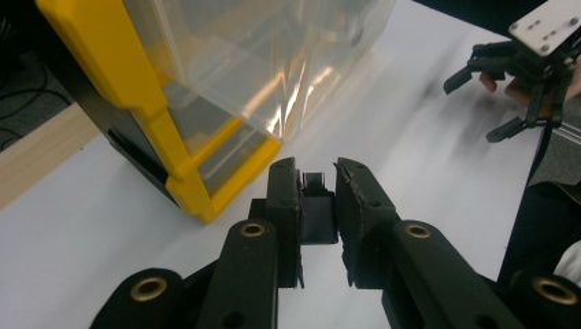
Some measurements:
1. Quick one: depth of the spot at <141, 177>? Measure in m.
I'd estimate 0.366 m.
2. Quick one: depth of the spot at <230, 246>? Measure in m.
I'd estimate 0.066 m.
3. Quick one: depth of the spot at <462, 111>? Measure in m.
I'd estimate 0.454 m.
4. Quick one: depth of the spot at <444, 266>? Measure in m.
I'd estimate 0.059 m.
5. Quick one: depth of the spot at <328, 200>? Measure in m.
I'd estimate 0.095 m.
